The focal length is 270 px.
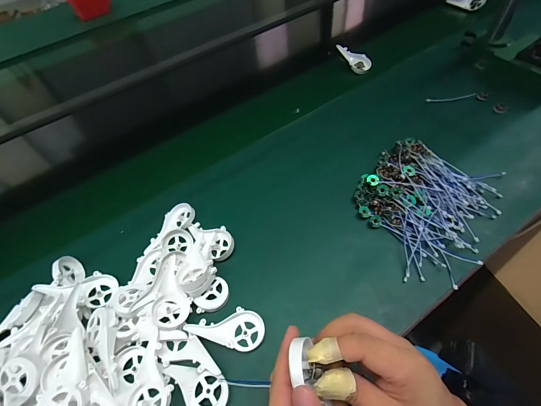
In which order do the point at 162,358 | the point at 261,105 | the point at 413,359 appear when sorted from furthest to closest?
the point at 261,105 > the point at 162,358 > the point at 413,359

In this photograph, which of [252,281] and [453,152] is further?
[453,152]

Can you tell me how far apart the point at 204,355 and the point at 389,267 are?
0.261 meters

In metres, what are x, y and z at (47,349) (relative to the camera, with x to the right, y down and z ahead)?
(-0.258, 0.170, 0.318)

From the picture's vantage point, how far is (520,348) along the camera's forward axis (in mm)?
640

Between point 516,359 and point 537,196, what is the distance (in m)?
0.500

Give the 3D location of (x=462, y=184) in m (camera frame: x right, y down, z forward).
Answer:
(0.292, -0.028, 0.417)

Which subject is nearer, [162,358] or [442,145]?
[162,358]

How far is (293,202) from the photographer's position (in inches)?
17.58

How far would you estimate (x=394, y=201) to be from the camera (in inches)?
15.98

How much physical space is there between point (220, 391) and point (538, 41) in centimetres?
80.2

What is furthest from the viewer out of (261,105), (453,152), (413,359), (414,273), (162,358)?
(261,105)

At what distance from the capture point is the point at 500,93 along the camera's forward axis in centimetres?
53.8

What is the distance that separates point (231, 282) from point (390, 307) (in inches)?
8.10

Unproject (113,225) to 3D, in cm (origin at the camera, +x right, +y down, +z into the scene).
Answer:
(-26.4, 3.8, 46.1)

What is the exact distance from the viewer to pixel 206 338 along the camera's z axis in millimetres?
329

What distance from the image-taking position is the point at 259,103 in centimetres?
64.6

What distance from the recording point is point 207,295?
360mm

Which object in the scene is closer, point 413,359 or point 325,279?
point 413,359

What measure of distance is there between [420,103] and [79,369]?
0.676m

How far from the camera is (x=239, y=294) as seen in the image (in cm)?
36.7

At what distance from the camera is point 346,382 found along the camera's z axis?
0.714 feet

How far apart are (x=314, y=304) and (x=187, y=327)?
16.1 cm
